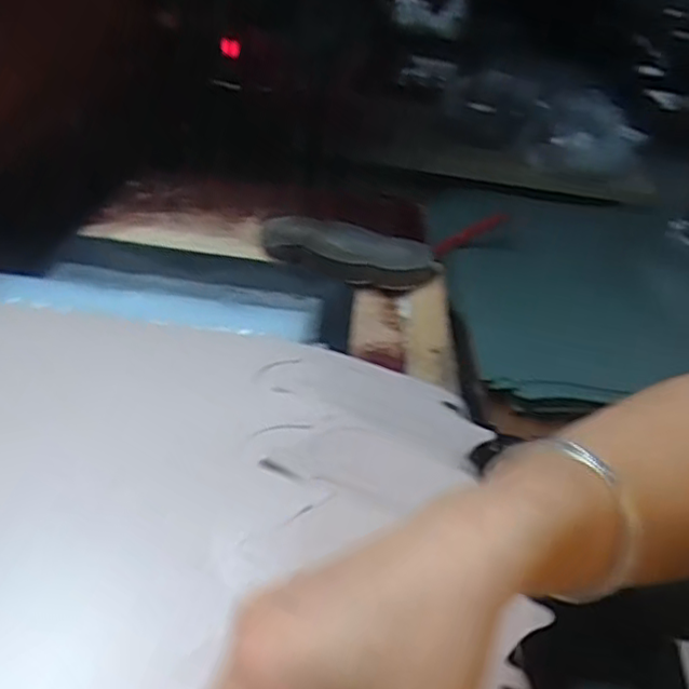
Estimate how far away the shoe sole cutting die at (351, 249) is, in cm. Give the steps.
Opposite edges: (261, 227), (438, 274)
Physical span ≈ 20.0 cm
Apparent span = √((438 − 261)² + (274 − 227)²) = 183 px
Focal length ≈ 690 px
Depth = focal length × physical span / apparent span = 690 × 20.0 / 183 = 75.4 cm
